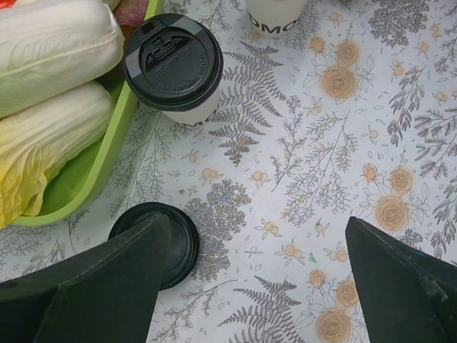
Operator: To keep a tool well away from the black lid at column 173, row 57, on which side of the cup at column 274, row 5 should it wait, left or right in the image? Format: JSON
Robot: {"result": "right"}
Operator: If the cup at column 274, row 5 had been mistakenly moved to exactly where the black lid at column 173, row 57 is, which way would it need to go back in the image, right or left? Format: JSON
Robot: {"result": "right"}
